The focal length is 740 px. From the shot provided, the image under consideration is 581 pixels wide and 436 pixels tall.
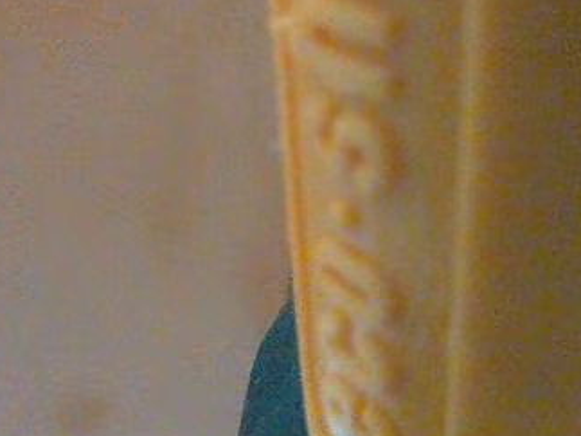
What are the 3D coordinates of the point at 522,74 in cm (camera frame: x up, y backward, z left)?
(0.9, -4.7, -1.5)

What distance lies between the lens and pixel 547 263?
2.08 inches

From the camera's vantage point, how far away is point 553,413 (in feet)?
0.194

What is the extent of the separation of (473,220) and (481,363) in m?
0.013

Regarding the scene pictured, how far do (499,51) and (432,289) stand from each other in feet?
0.069

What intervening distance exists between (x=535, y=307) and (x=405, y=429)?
0.062 ft

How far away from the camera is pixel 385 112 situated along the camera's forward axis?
0.054 meters

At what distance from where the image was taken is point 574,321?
5.4 centimetres

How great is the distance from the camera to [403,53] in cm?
5.1

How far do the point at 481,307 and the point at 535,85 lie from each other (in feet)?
0.062

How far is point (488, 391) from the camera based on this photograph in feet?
0.198

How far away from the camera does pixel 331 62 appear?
0.055m

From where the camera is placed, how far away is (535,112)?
1.88 inches

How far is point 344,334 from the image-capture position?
0.068 metres

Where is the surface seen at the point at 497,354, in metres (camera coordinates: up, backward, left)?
(-0.011, -0.058, -0.017)

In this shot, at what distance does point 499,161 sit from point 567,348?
17 mm

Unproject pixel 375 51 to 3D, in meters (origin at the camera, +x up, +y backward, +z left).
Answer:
(0.012, -0.053, -0.006)
